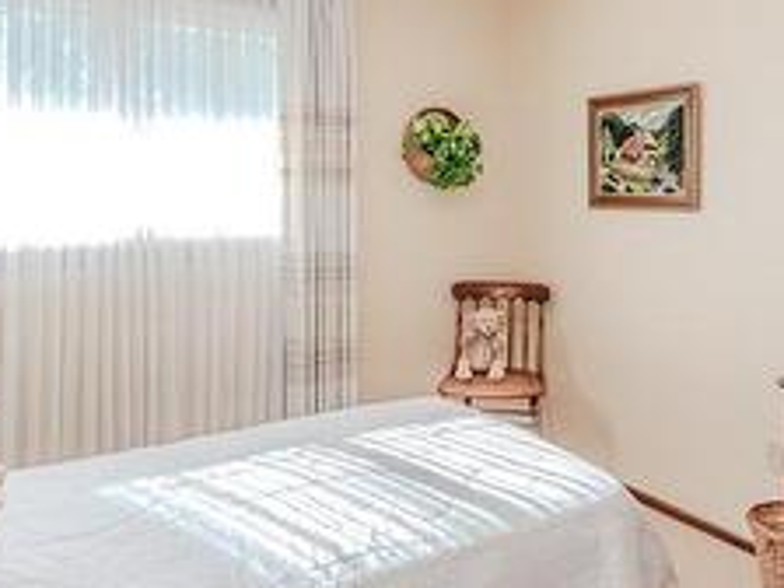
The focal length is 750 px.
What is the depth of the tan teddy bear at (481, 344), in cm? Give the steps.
Opposite edges: (484, 298), (484, 378)
Actual size: about 38.9 cm
Size in pixels = 378 - 298 = 80 px
Depth = focal length * actual size / size in pixels = 750 * 38.9 / 80 = 364.7 cm
